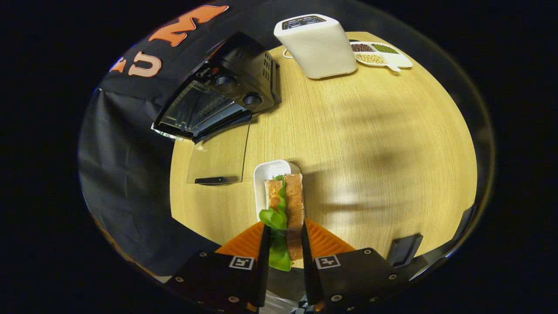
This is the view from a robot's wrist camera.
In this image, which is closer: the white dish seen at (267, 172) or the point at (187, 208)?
The white dish seen at (267, 172)
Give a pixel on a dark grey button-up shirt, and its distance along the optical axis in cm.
This image doesn't seem to have a dark grey button-up shirt in it.
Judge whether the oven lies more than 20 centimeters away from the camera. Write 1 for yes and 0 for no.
1
